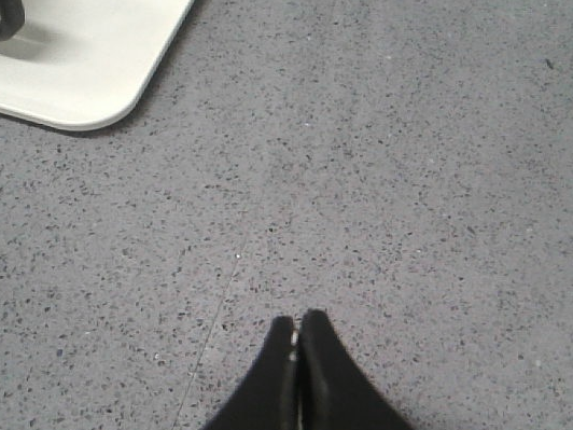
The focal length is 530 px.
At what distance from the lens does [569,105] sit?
37.4 centimetres

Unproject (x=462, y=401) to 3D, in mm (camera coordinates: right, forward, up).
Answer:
(85, 256, -90)

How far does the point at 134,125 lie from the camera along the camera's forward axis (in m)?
0.323

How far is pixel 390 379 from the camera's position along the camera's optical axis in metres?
0.258

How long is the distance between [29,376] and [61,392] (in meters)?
0.017

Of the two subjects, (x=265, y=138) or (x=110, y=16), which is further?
(x=110, y=16)

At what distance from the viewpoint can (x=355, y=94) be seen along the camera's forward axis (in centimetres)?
35.7

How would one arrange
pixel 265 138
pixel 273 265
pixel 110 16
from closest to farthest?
1. pixel 273 265
2. pixel 265 138
3. pixel 110 16

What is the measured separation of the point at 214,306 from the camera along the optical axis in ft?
0.880

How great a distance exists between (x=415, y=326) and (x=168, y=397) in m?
0.126

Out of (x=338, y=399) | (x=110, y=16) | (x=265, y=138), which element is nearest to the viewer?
(x=338, y=399)

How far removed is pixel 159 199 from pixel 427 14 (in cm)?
25.9

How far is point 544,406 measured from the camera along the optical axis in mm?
259

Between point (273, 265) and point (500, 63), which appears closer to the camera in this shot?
point (273, 265)

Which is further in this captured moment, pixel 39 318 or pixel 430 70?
pixel 430 70

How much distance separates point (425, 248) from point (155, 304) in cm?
15.0

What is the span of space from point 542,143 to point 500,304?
12.8cm

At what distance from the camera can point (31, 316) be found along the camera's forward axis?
25.7 centimetres

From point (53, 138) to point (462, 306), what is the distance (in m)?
0.249

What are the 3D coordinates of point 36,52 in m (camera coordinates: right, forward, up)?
(-0.160, 0.344, 0.104)

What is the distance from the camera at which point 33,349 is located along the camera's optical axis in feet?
0.816

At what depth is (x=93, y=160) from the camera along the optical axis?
306 mm

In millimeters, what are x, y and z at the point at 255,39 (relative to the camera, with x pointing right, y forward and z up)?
(-22, 375, 124)
